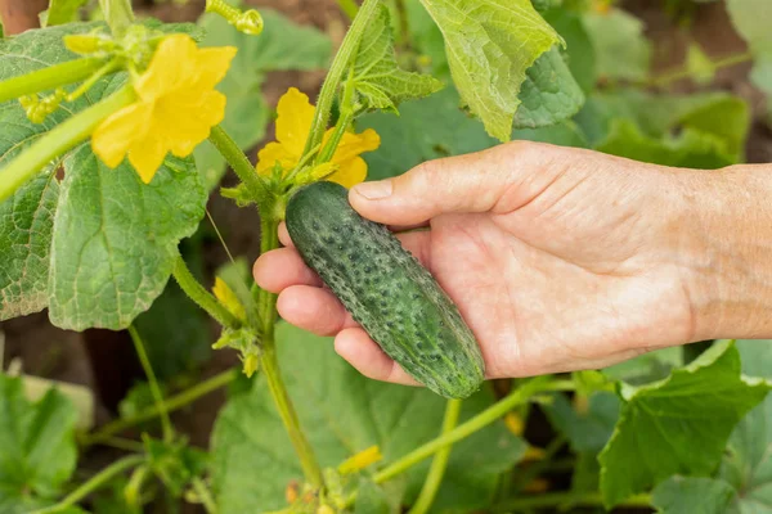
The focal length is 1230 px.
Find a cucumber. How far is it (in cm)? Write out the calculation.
Position in the image: (385, 289)
Edge pixels: (297, 192), (475, 389)
Span in pixels = sqrt((475 - 297)^2 + (389 - 192)^2) = 266 px
Physical span ≈ 9.8 cm
Depth = focal length * physical span / span in pixels = 1230 * 9.8 / 266 = 45.3 cm
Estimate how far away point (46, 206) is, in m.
0.43
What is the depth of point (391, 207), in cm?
46.7
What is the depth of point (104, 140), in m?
0.36
